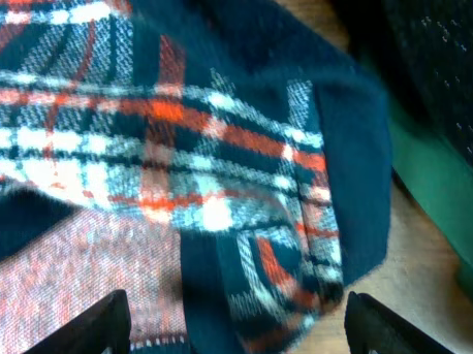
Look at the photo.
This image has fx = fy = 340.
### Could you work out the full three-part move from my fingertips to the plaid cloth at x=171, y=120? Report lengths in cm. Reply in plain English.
For the tool tip to get to the plaid cloth at x=171, y=120, move it 2.0 cm left, 4.9 cm up and 1.9 cm forward.

